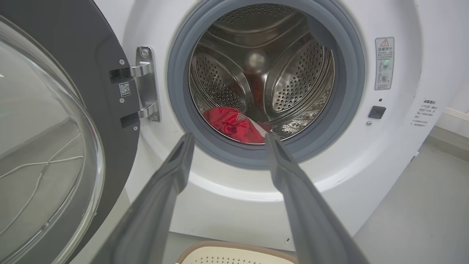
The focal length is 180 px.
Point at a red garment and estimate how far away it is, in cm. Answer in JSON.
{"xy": [230, 122], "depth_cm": 49.5}
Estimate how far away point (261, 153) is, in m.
0.425
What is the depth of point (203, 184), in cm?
43.3
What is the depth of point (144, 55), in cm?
30.9
